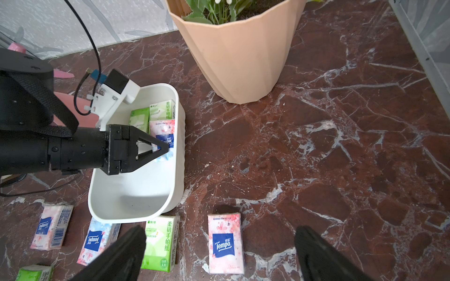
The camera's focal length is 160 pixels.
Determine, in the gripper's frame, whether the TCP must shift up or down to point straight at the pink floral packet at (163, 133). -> Down.
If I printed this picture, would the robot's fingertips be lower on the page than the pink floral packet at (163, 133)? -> Yes.
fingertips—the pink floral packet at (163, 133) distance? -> ~245 mm.
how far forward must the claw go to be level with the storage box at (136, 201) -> ~172 mm.
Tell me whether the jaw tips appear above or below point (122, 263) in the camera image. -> Above.
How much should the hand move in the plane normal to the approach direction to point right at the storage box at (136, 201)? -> Left: 171 mm, down: 158 mm.
